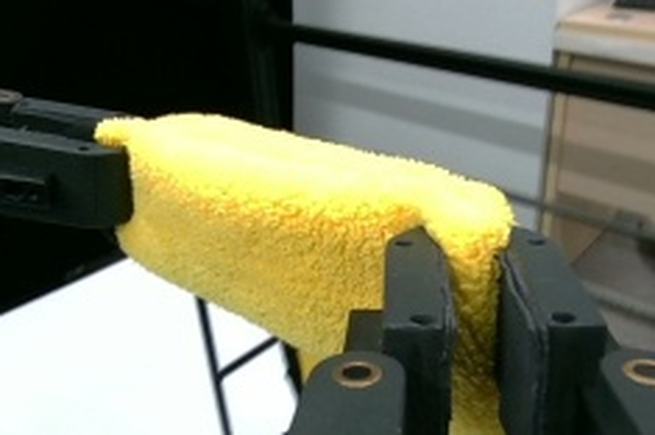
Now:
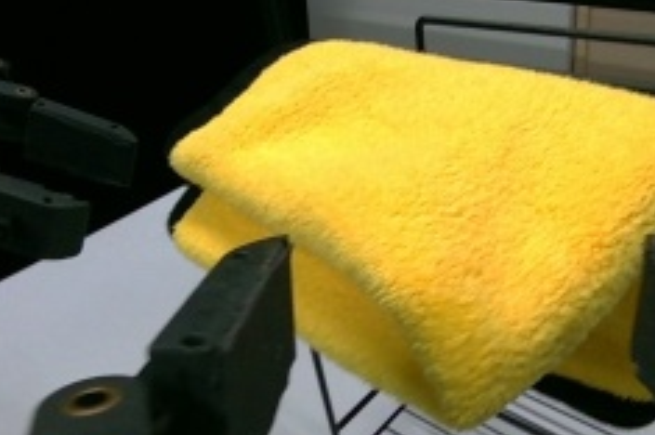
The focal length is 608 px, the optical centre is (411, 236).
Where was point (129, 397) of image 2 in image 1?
on the gripper
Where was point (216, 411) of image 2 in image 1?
on the gripper
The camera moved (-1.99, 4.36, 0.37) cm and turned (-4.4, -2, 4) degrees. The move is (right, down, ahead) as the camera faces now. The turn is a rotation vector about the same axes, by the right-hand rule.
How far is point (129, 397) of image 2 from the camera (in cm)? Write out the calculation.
Match in image 1: it moves with the camera, so can't triangulate
Depth: about 6.6 cm
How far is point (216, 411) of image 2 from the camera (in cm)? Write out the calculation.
Match in image 1: it moves with the camera, so can't triangulate
Depth: about 7.0 cm
